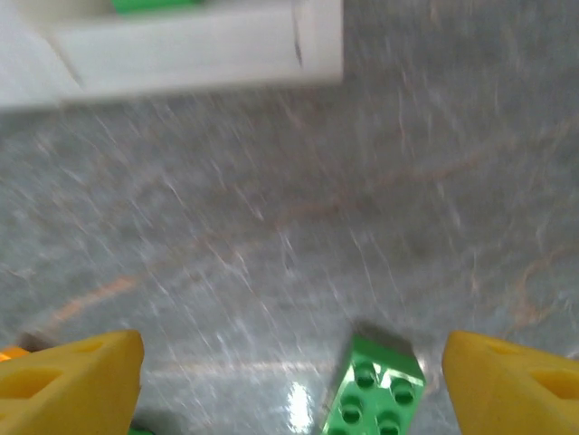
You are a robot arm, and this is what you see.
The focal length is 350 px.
Q1. Would you say the green lego at pixel column 374, row 394 sits under 26 centimeters away from the camera? Answer yes or no.
A1. Yes

Q2. Looking at this photo, what's the depth of the surface at column 253, row 109?
A2. 16.6 centimeters

Q3. Order the surface at column 526, row 158 and the surface at column 127, row 55 by distance to the camera: which is closest?
A3. The surface at column 127, row 55

